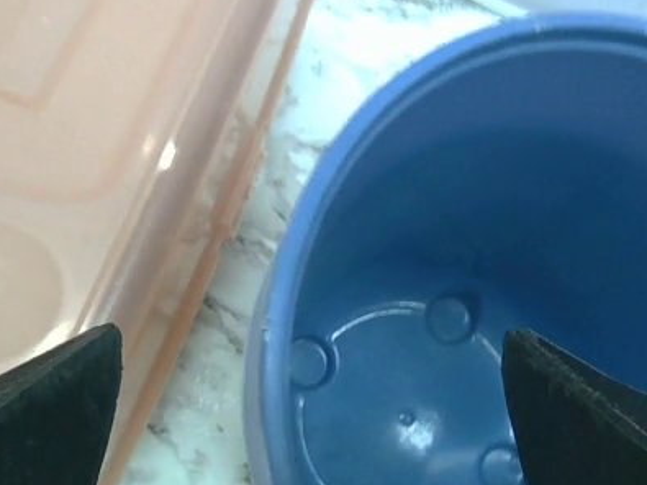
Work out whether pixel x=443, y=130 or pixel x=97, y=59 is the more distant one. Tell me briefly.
Looks like pixel x=97, y=59.
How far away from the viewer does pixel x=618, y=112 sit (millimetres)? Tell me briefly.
It's 257 millimetres away.
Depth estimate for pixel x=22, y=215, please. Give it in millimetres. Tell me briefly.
Close to 287 millimetres.
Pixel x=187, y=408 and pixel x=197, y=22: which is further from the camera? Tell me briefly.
Pixel x=187, y=408 is the farther one.
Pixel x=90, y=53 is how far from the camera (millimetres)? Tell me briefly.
The depth is 320 millimetres.
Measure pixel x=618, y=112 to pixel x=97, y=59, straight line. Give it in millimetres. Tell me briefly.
Best guess: 242 millimetres.
